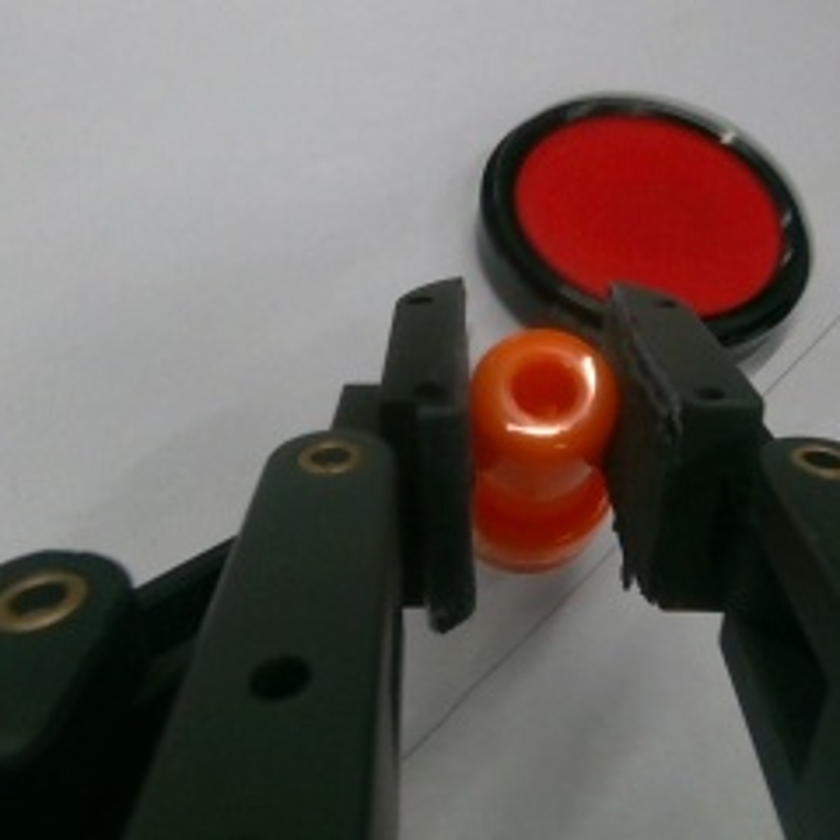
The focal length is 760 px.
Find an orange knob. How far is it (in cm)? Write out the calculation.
Position in the image: (540, 376)
Opposite edges: (544, 330), (544, 568)
Size in the image = 568 - 330 = 238 px
Physical size ~ 3.3 cm
Depth = focal length * physical size / size in the image = 760 * 3.3 / 238 = 10.5 cm
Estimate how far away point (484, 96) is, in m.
0.183
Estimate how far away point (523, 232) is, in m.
0.146
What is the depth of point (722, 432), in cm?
8.0
